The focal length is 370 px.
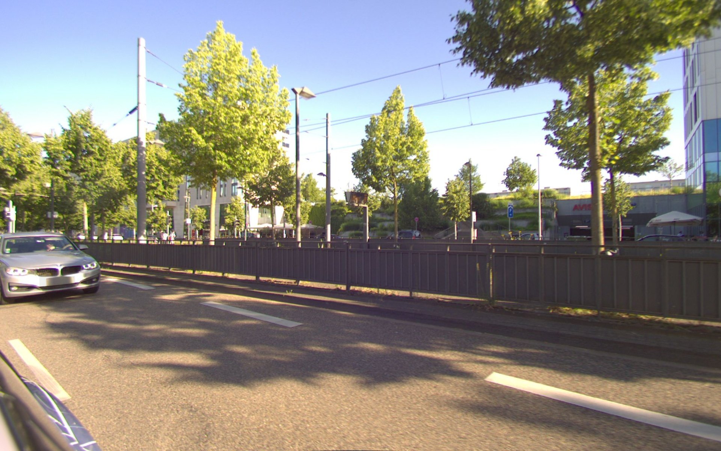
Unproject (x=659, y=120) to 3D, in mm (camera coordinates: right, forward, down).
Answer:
(10759, 13244, -3579)

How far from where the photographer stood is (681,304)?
4.52 meters

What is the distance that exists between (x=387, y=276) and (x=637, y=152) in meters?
12.5

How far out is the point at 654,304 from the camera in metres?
4.67

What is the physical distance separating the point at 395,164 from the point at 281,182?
831 centimetres

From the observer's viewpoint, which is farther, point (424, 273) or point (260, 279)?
point (260, 279)

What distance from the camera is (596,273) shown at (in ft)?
16.5

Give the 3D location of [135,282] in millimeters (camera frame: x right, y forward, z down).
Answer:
(-6421, 10973, 1669)

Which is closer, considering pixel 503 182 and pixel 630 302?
pixel 630 302

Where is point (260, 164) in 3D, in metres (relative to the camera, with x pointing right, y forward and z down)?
(-2.81, 11.15, -1.71)

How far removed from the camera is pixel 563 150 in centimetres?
1594

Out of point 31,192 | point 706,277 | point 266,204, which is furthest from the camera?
point 31,192

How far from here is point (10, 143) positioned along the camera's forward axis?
28.9 m

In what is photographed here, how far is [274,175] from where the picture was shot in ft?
80.4

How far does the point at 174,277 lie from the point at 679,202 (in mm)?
51897

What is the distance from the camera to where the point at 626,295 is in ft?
15.9

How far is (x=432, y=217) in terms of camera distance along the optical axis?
44.8 metres

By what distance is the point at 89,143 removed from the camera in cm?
1786

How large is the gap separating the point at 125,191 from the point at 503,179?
5056 cm

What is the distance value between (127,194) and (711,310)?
52313 mm

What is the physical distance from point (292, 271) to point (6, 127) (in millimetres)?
35350

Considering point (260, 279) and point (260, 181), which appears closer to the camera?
point (260, 279)

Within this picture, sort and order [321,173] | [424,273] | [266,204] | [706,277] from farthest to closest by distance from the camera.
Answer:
1. [266,204]
2. [321,173]
3. [424,273]
4. [706,277]
